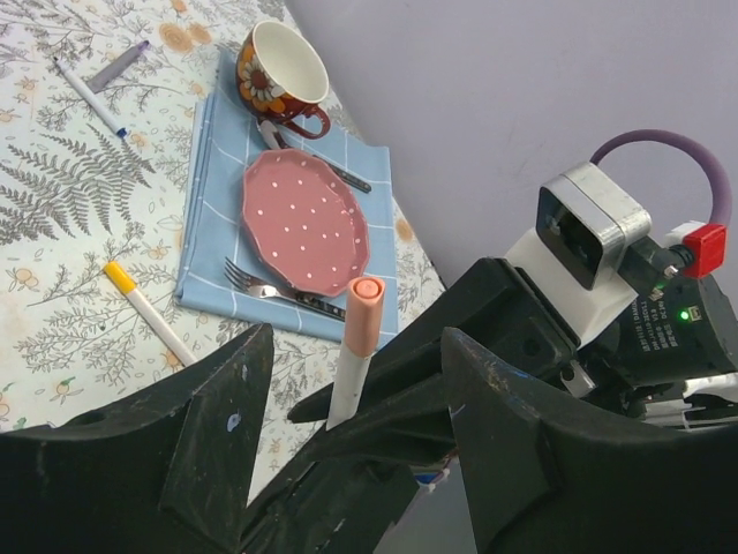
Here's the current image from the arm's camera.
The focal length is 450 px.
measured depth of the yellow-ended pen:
39.1 cm
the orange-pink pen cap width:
1.2 cm
